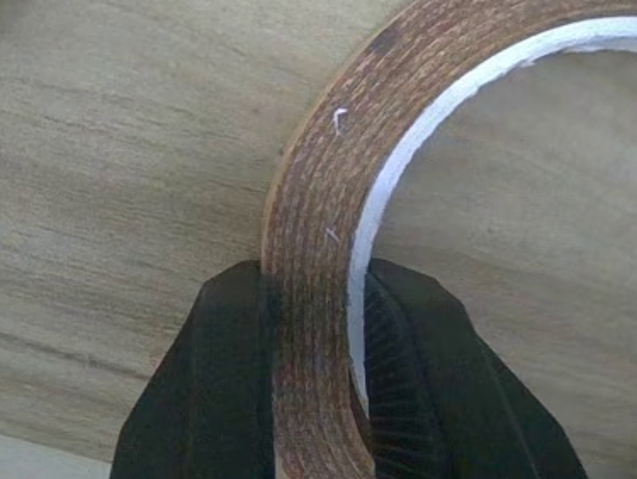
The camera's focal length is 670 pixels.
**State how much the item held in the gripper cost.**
The photo doesn't show what it cost, so I can't tell.

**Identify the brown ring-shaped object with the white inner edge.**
It looks like a roll of brown tape on a white core.

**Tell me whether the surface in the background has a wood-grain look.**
Yes, the background surface has a visible wood-grain pattern.

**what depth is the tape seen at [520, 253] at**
around 11.0 cm

